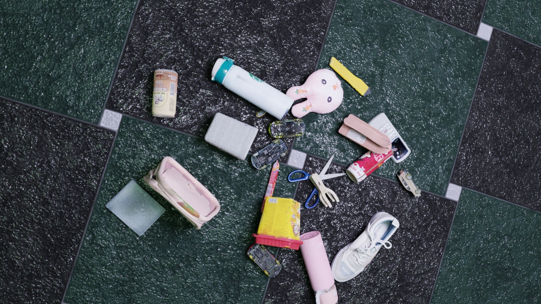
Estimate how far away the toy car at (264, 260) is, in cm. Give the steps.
Edge pixels: (250, 246), (278, 273)
Actual size parallel to the image plane ≈ 10.7 cm
Size in the image = sqrt((278 - 250)^2 + (273 - 246)^2) = 39 px
Focal length ≈ 390 px
Depth = focal length * actual size / size in the image = 390 * 10.7 / 39 = 107.0 cm
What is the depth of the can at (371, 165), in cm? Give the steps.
Edge pixels: (353, 181), (392, 149)
Actual size parallel to the image plane ≈ 14.1 cm
Size in the image = sqrt((392 - 353)^2 + (181 - 149)^2) = 50 px
Depth = focal length * actual size / size in the image = 390 * 14.1 / 50 = 110.0 cm
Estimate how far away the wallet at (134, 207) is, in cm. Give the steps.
Edge pixels: (118, 192), (153, 224)
Actual size parallel to the image plane ≈ 12.0 cm
Size in the image = sqrt((153 - 118)^2 + (224 - 192)^2) = 47 px
Depth = focal length * actual size / size in the image = 390 * 12.0 / 47 = 99.6 cm
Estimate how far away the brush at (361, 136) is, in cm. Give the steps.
Edge pixels: (343, 122), (391, 149)
Actual size parallel to the image plane ≈ 15.0 cm
Size in the image = sqrt((391 - 343)^2 + (149 - 122)^2) = 55 px
Depth = focal length * actual size / size in the image = 390 * 15.0 / 55 = 106.4 cm
